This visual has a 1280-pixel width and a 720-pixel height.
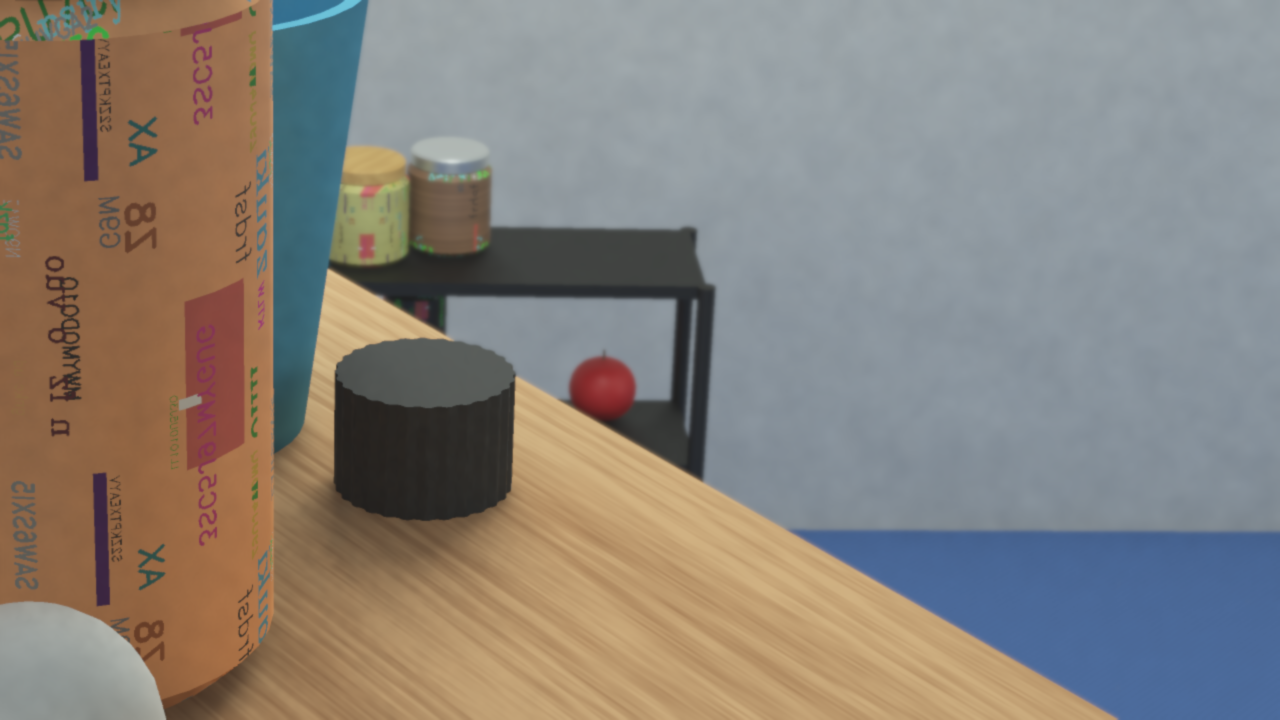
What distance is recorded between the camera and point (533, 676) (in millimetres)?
499

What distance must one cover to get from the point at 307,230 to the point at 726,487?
3220mm

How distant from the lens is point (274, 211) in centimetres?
55.0

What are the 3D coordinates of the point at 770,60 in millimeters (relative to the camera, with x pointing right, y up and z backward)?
(168, 386, -3539)

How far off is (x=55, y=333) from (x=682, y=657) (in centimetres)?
13.6

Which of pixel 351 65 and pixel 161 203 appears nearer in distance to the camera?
pixel 161 203

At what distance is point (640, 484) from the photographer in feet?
1.894

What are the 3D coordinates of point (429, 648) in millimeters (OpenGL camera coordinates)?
(-39, -53, -507)

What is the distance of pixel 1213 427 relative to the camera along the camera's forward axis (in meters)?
3.803

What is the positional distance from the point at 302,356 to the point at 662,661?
0.119m

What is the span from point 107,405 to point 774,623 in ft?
0.466

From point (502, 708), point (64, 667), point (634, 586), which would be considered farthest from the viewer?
point (634, 586)

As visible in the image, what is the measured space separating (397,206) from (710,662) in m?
2.066

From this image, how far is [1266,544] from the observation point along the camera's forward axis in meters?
3.835

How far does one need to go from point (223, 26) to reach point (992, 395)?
3360 millimetres

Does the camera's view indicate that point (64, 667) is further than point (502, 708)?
No

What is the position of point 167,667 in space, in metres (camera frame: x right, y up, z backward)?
(-0.081, -0.053, -0.471)

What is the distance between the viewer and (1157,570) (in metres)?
3.742

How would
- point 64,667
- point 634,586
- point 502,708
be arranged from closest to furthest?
point 64,667
point 502,708
point 634,586

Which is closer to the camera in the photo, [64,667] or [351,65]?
[64,667]

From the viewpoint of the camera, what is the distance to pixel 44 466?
0.448 m

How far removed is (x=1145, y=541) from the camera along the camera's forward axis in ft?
12.548

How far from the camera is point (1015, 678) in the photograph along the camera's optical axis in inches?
19.97
